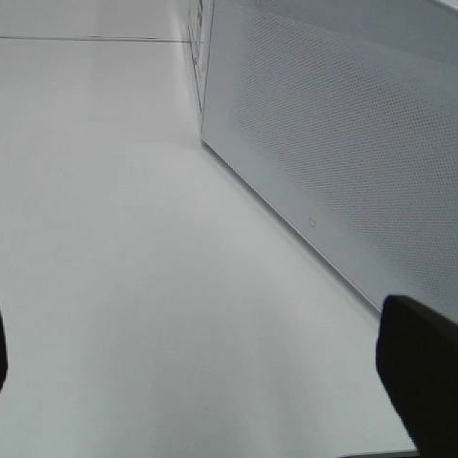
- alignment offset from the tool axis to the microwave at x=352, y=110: 11.8 cm right, 1.8 cm up.
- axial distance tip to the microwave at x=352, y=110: 24.0 cm.
